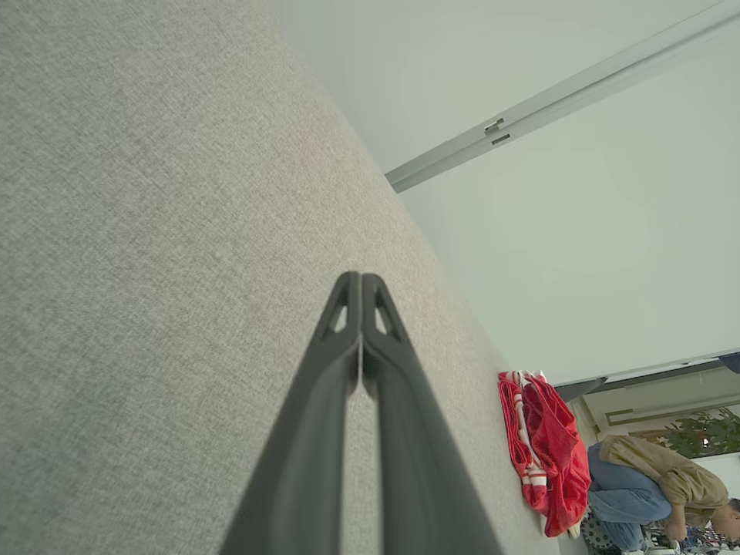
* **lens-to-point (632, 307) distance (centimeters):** 97
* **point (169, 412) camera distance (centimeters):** 14
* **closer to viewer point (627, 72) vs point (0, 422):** point (0, 422)
